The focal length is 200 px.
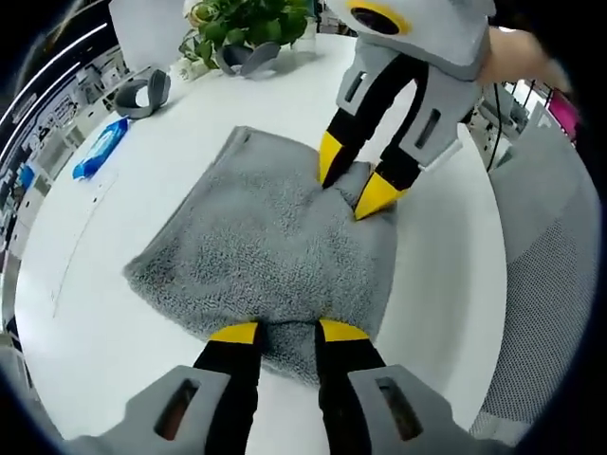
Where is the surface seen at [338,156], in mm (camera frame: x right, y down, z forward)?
(31, -56, 142)

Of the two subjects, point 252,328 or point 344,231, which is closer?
point 252,328

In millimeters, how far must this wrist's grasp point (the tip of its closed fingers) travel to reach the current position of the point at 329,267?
36

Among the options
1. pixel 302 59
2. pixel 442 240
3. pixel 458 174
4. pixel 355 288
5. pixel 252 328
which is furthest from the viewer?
pixel 302 59

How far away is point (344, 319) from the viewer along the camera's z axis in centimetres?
11.2

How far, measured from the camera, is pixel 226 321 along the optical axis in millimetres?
106

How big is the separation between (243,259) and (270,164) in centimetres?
8.2

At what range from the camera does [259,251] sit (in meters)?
0.12

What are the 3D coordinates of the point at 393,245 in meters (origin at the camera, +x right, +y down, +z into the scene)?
(0.077, 0.011, 0.148)

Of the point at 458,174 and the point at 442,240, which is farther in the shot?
the point at 458,174

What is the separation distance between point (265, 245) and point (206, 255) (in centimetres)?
3.9

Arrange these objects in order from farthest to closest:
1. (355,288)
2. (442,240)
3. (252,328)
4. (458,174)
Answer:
(458,174)
(442,240)
(355,288)
(252,328)

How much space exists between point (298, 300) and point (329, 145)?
0.11m

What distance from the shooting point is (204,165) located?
209 millimetres

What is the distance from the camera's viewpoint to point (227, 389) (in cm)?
4.8

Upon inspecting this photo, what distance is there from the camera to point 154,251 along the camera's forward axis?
0.11 meters

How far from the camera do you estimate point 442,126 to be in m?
0.08

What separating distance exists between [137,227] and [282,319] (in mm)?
190

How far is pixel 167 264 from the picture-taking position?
0.355ft

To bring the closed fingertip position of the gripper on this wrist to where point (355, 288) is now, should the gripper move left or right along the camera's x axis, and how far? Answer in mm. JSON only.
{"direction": "right", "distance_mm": 40}

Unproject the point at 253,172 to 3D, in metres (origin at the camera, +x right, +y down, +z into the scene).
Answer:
(-0.034, -0.047, 0.153)

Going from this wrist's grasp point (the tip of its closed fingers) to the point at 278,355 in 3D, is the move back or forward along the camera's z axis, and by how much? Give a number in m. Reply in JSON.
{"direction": "back", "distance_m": 0.023}

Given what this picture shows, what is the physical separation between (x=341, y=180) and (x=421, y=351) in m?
0.16

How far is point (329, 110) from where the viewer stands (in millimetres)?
259

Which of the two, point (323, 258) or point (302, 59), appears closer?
point (323, 258)

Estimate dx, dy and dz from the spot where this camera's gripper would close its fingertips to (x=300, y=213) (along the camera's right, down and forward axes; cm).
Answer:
(0.5, -6.2, 1.7)

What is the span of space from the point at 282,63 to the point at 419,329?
24.40 inches
